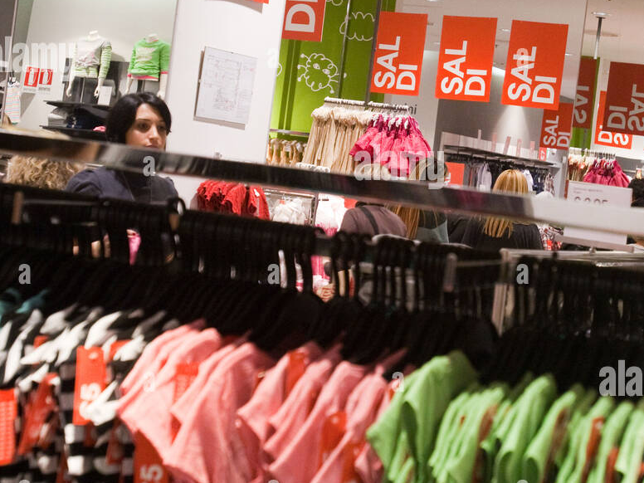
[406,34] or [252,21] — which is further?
[406,34]

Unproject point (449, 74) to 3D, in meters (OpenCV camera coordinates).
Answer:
(1.36, -1.78, 10.04)

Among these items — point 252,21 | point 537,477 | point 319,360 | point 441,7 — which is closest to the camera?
point 537,477

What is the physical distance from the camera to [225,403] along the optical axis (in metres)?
1.73

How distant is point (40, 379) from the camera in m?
1.82

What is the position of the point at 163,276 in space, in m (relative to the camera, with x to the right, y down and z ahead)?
(-0.33, 0.07, 2.05)

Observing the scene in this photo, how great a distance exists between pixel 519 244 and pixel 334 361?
4.18 meters

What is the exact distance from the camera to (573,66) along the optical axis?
18539 millimetres

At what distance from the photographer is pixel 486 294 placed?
1.85 m

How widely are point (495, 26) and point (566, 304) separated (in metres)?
8.02

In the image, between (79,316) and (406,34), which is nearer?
(79,316)

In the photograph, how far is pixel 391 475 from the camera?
1547 mm

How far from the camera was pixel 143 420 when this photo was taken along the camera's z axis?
1713 mm

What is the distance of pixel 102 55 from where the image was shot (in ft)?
18.8

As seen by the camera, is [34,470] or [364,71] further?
[364,71]

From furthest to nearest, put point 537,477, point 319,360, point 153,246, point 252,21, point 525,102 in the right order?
point 525,102 → point 252,21 → point 153,246 → point 319,360 → point 537,477

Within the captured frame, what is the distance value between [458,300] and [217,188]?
153 inches

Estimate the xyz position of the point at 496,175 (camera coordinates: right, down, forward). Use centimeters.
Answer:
(223, -84, 1201)

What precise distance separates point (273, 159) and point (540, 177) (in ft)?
13.5

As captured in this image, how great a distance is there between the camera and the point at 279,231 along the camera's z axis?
6.41 feet

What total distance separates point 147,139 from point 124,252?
6.87ft

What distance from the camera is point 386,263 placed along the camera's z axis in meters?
1.85

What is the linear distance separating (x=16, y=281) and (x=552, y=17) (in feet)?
44.4
